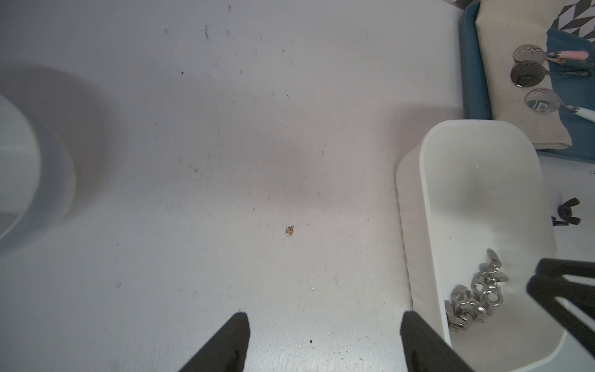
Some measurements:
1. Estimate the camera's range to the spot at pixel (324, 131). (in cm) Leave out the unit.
25.9
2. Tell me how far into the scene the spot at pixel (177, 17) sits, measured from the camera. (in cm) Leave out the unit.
23.6
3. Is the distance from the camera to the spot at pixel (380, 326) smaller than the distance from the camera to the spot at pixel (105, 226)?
No.
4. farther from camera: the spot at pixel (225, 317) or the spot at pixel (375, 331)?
spot at pixel (375, 331)
